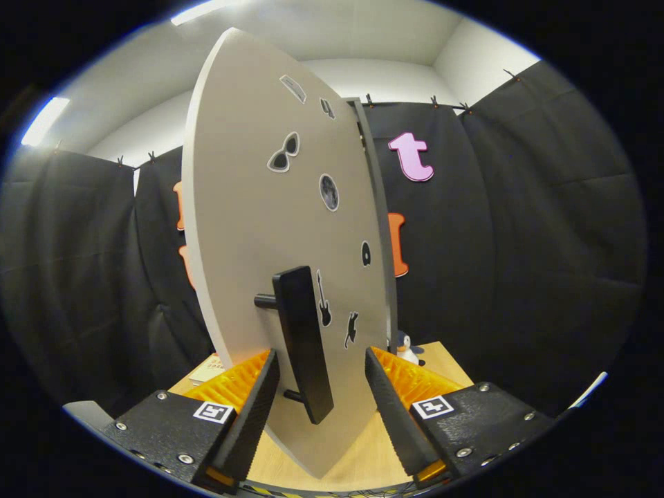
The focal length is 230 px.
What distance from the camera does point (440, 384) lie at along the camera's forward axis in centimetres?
8.4

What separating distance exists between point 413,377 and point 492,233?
41.76 inches

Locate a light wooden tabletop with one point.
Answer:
[355,449]

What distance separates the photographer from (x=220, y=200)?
0.121 metres

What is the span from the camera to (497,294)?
847mm

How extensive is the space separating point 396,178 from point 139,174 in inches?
54.52

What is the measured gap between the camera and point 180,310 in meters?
0.839

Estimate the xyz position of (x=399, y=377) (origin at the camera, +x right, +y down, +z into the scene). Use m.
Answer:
(0.038, 0.079, 0.100)

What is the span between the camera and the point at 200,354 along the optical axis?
0.840m

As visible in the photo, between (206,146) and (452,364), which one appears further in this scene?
(452,364)

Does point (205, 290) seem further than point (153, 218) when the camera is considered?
No

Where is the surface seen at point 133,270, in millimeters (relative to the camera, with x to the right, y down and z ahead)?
(-982, 107, 800)

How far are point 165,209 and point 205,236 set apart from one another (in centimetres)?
108.2

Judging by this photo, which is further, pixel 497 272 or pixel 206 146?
pixel 497 272

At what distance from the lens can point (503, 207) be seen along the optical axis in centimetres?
81.6

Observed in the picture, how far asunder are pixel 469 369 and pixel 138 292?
1730 mm

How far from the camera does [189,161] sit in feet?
0.340

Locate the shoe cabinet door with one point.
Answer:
[259,229]

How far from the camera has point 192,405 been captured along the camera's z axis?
0.187 feet
